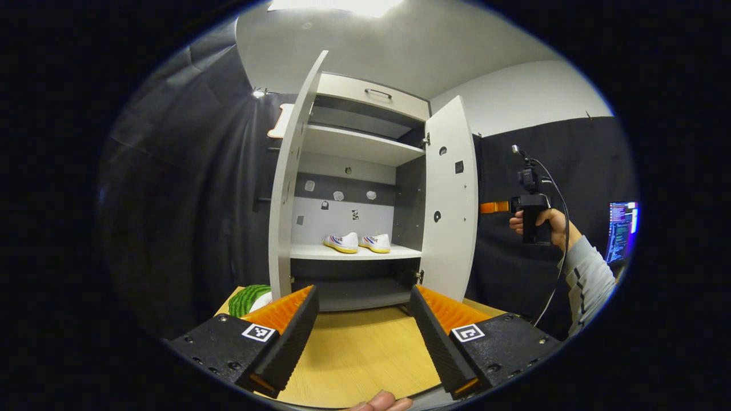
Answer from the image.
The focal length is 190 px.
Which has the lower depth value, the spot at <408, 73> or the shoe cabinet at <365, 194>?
It's the shoe cabinet at <365, 194>.
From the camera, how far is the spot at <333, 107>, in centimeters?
I'd say 62.8 centimeters.
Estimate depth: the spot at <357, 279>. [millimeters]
793 millimeters or so.
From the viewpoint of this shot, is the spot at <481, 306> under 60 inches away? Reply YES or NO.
YES
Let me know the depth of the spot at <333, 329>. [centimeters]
That's 50.0 centimeters.
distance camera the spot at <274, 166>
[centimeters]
Roughly 89.3 centimeters.
